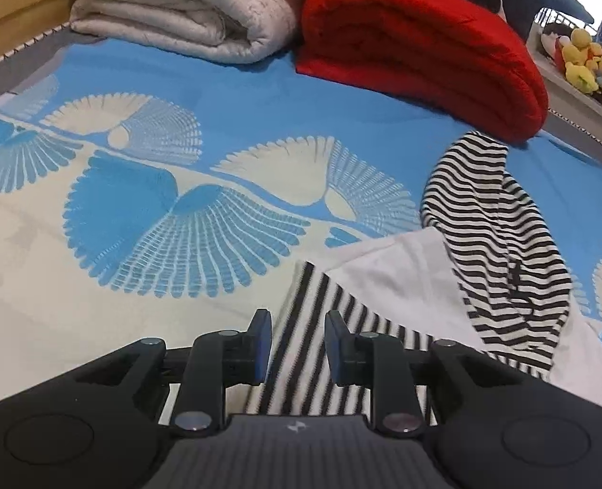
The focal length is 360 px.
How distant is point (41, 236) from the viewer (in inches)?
11.09

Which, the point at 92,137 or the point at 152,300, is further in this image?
the point at 92,137

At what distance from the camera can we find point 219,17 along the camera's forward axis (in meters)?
0.550

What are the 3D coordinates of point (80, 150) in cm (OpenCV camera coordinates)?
(-27.5, -11.4, 36.7)

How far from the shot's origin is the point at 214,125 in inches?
17.83

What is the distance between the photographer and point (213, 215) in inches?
13.59

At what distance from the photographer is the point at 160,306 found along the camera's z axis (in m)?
0.273

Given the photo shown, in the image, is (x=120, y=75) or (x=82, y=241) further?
(x=120, y=75)

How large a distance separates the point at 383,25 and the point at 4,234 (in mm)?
646

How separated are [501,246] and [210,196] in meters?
0.351

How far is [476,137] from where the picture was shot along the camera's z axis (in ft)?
1.603

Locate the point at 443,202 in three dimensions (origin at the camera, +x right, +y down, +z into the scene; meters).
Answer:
(0.184, -0.053, 0.429)

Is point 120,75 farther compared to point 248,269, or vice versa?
point 120,75

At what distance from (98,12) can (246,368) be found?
0.847m

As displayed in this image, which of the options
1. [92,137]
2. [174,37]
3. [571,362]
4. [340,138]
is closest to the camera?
[571,362]

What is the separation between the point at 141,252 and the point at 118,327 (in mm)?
77

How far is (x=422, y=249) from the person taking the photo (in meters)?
0.347

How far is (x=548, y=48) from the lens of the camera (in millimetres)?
1256

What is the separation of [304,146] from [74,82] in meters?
0.416

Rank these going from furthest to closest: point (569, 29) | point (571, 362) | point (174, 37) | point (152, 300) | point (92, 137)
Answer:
point (569, 29), point (174, 37), point (92, 137), point (571, 362), point (152, 300)

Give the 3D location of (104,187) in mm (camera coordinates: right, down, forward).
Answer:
(-214, -60, 339)

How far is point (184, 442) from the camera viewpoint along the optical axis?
5.3cm

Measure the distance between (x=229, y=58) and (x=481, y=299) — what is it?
573 mm
